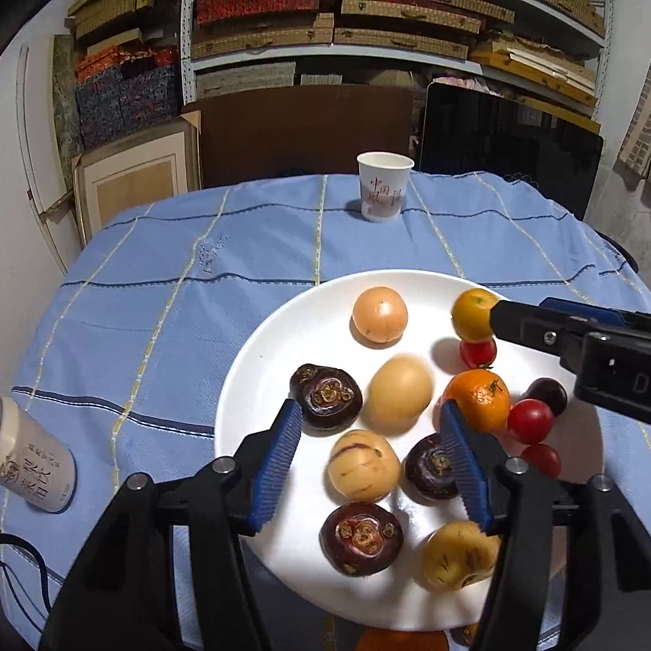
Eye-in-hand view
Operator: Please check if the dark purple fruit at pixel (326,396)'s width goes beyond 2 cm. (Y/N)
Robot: Y
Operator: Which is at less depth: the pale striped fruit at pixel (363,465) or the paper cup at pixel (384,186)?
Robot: The pale striped fruit
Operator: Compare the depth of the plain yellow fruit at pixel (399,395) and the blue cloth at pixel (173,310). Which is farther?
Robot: The blue cloth
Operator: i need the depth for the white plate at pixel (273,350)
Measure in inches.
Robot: 8.1 in
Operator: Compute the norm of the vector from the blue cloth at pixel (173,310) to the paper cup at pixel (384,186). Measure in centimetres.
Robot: 27.9 cm
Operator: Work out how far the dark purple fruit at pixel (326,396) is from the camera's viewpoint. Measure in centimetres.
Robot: 18.1 cm
